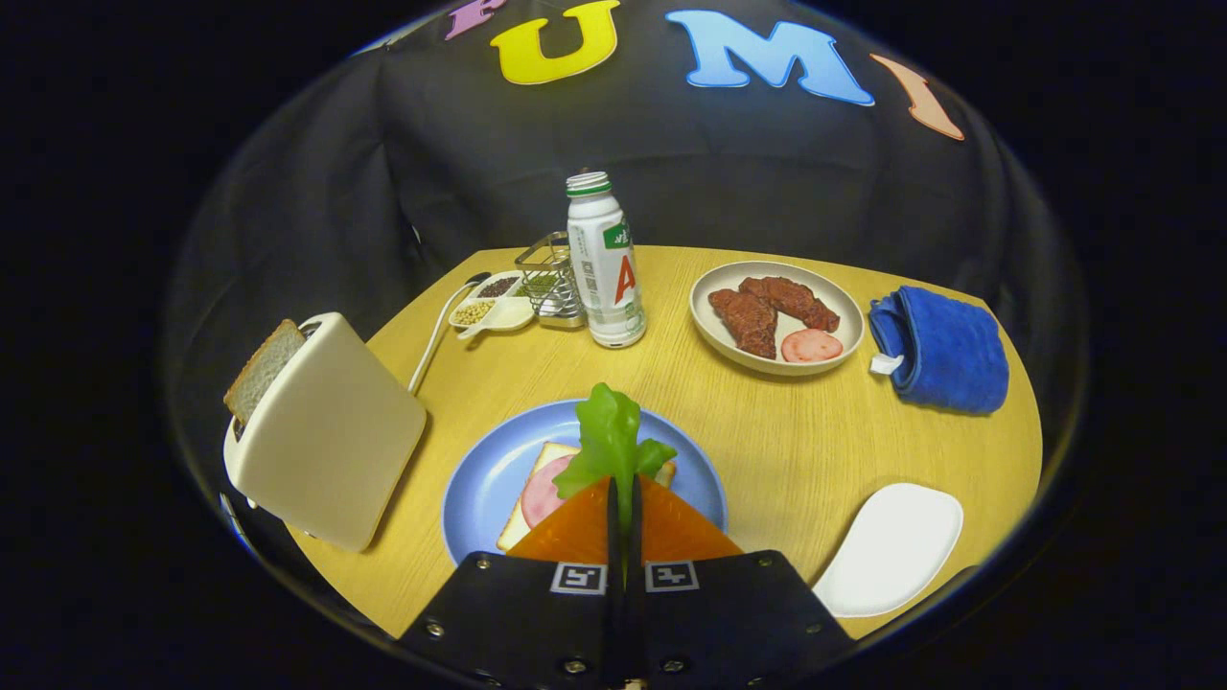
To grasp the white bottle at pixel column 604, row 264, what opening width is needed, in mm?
56 mm
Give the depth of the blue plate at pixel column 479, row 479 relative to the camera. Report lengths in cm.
21.3 cm
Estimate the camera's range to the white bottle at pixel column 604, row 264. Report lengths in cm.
27.1 cm
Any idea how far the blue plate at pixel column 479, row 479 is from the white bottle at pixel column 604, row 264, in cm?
23.6 cm
